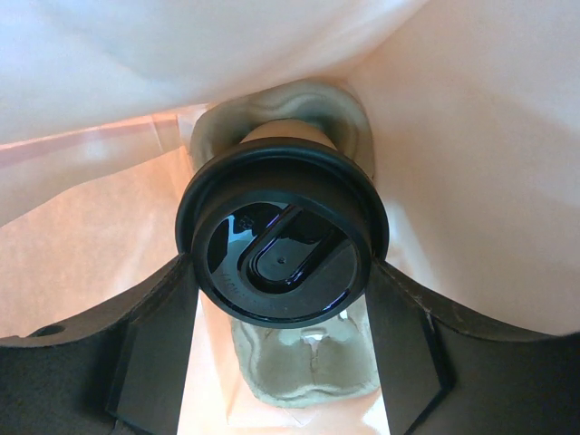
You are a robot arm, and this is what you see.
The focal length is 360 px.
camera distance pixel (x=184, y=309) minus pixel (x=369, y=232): -1 inch
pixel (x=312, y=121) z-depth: 8 inches
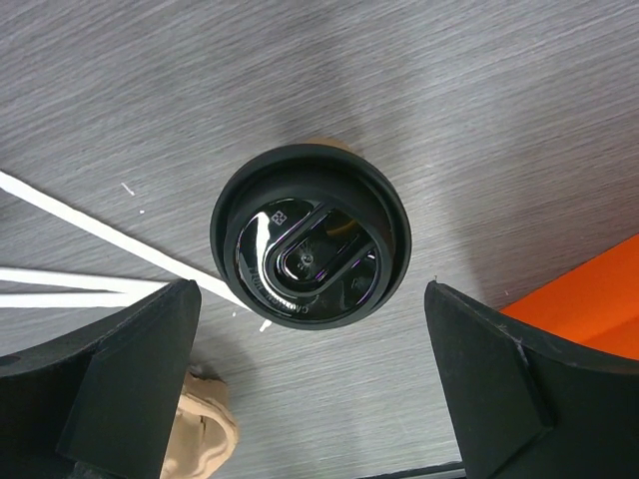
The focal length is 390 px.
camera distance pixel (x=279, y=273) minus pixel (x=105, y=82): -3 inches
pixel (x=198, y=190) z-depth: 10 inches
